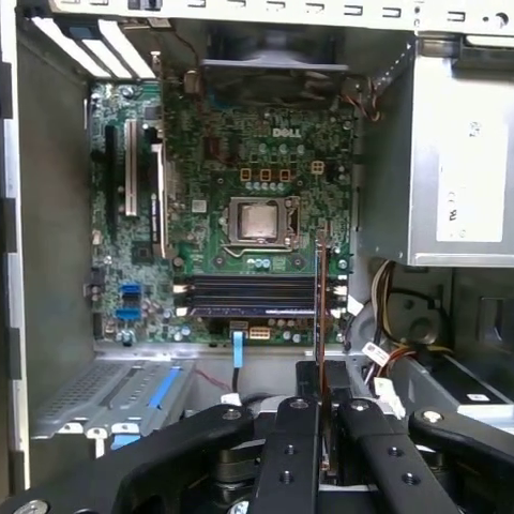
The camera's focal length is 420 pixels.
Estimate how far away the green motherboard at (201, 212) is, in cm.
39.7
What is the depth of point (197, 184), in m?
0.399
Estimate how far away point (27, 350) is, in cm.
26.0
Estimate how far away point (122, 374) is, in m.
0.378
